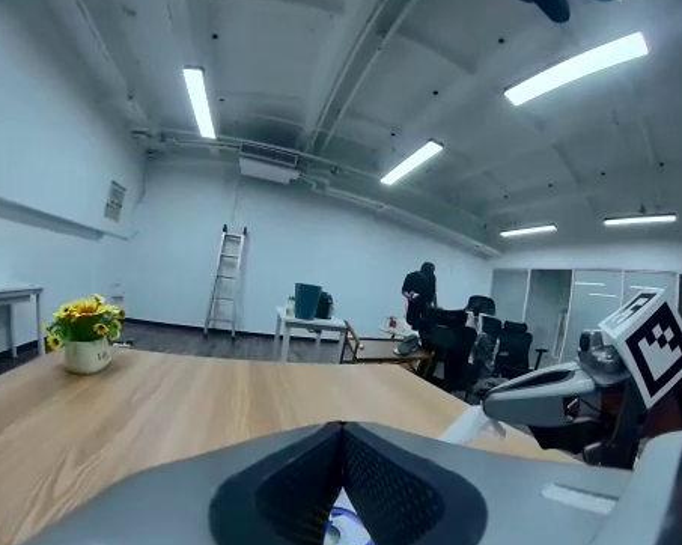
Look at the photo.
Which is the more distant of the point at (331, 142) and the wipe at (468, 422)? The point at (331, 142) is more distant.
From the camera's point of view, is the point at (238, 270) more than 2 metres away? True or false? True
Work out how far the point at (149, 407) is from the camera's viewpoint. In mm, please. The camera is 298 millimetres from the point at (149, 407).
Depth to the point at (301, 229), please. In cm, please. 419.8 centimetres, roughly.
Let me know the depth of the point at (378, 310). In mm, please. Depth: 4567 millimetres.
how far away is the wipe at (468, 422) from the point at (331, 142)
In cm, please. 436.8 centimetres or so.
